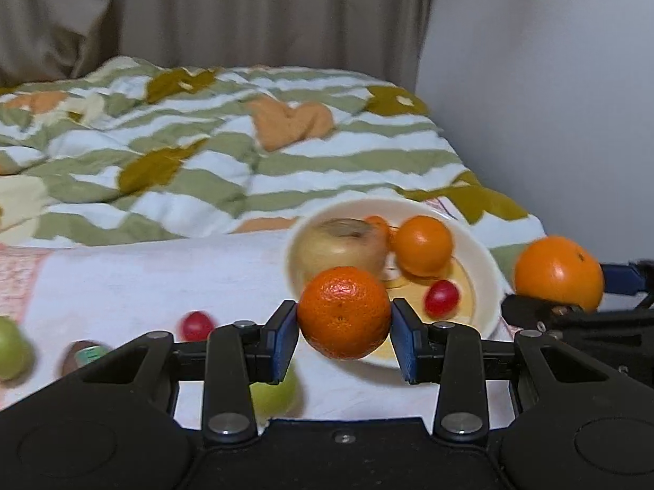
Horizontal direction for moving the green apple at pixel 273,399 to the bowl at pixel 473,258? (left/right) right
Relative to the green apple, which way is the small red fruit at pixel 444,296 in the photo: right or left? right
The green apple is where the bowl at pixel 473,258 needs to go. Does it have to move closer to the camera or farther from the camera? closer
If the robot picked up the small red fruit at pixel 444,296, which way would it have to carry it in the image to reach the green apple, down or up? down
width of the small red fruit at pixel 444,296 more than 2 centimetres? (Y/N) Y
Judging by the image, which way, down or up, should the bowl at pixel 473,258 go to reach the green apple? down
